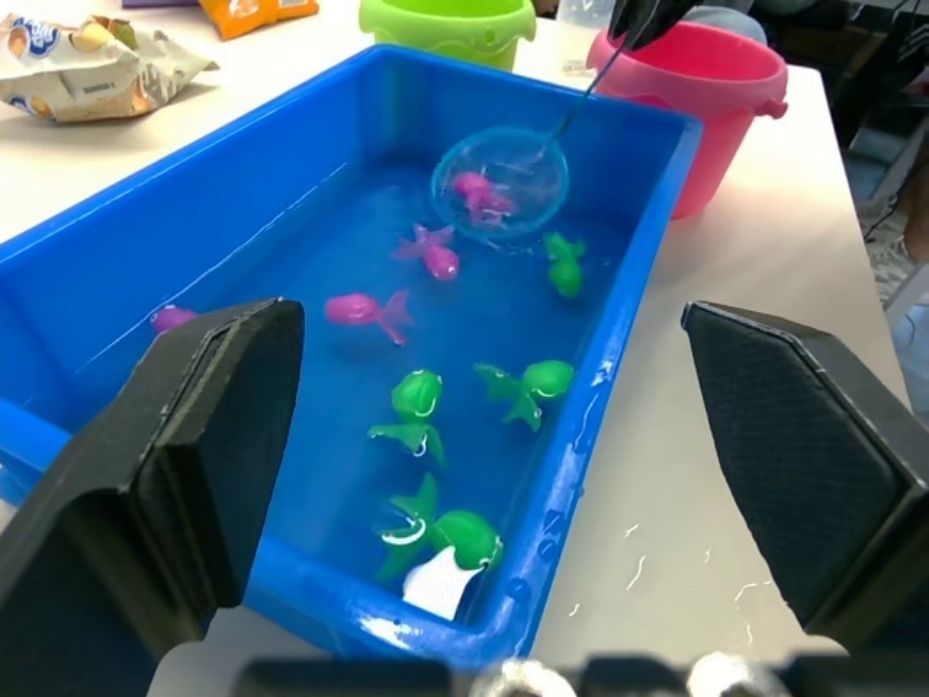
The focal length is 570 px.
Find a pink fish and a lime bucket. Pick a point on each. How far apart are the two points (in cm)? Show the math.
Pink fish: at (356, 308), depth ~ 25.2 cm
Lime bucket: at (479, 32), depth ~ 35.6 cm
Gap in the image plane ~ 18.9 cm
Depth gap = 35.6 - 25.2 = 10.4 cm
Distance = sqrt(gap in the image plane**2 + depth gap**2) = sqrt(18.9**2 + 10.4**2) = 21.6 cm
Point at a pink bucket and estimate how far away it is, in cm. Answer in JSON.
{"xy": [741, 87], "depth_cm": 31.4}
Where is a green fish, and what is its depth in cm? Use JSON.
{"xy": [566, 276], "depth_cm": 28.4}
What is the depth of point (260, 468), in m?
0.074
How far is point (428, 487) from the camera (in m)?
0.201
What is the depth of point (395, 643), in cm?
11.2
